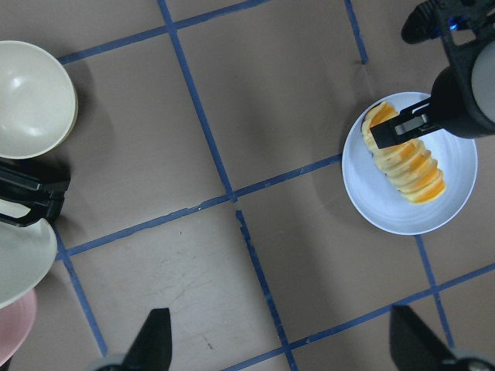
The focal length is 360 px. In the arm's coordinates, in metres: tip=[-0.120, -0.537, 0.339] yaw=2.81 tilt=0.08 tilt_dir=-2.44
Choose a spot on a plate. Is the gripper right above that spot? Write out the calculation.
Plate: pixel (373, 195)
Where the gripper would land: (250, 216)
Offset right in the picture ≈ 0.179 m
Offset up in the picture ≈ 0.026 m
Picture right, in the arm's axes = (cos(yaw), sin(yaw)) = (cos(2.81), sin(2.81)) = (-0.946, 0.326)
Picture up, in the arm's axes = (-sin(yaw), cos(yaw)) = (-0.326, -0.946)
Move = offset right × picture right + offset up × picture up = 0.179 × (-0.946, 0.326) + 0.026 × (-0.326, -0.946) = (-0.178, 0.034) m
Goal = tip + move = (-0.120, -0.537) + (-0.178, 0.034) = (-0.298, -0.503) m
Distance to move = √((-0.178)² + 0.034²) = 0.181 m
Lined up (within 0.02 m)? 0.181 ≥ 0.02, so no
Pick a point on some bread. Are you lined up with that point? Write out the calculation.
Bread: pixel (407, 164)
Where the gripper would land: (250, 216)
Offset right in the picture ≈ 0.208 m
Offset up in the picture ≈ 0.069 m
Picture right, in the arm's axes = (cos(yaw), sin(yaw)) = (cos(2.81), sin(2.81)) = (-0.946, 0.326)
Picture up, in the arm's axes = (-sin(yaw), cos(yaw)) = (-0.326, -0.946)
Move = offset right × picture right + offset up × picture up = 0.208 × (-0.946, 0.326) + 0.069 × (-0.326, -0.946) = (-0.219, 0.003) m
Goal = tip + move = (-0.120, -0.537) + (-0.219, 0.003) = (-0.339, -0.534) m
Distance to move = √((-0.219)² + 0.003²) = 0.219 m
Lined up (within 0.02 m)? 0.219 ≥ 0.02, so no
